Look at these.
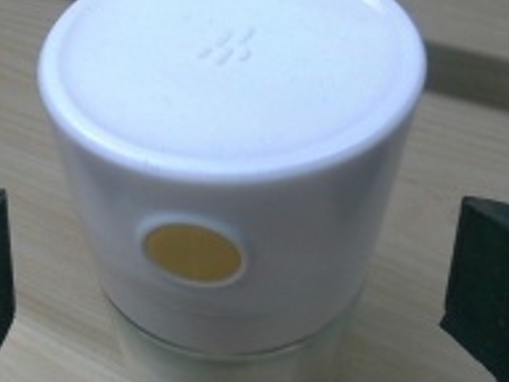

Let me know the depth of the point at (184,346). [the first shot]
roughly 4.2 inches
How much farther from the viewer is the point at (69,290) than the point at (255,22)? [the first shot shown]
roughly 4.2 inches
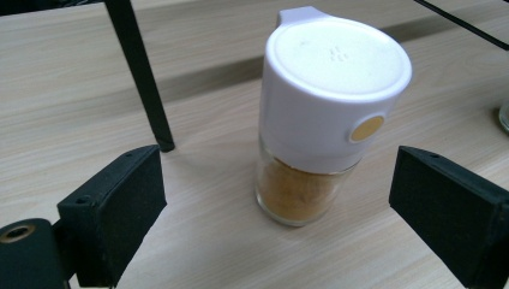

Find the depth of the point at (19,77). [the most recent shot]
roughly 10.7 inches
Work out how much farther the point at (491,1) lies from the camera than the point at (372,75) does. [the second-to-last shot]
roughly 9.3 inches
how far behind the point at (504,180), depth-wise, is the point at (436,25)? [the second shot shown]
roughly 7.1 inches
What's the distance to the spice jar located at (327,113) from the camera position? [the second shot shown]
roughly 4.1 inches
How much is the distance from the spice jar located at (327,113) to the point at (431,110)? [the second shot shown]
roughly 9.3 inches
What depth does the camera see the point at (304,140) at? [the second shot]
roughly 4.6 inches
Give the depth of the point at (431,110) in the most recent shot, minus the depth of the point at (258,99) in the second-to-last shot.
7.6 inches
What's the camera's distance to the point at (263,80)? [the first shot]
roughly 3.3 inches
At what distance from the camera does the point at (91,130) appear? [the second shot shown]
roughly 9.1 inches
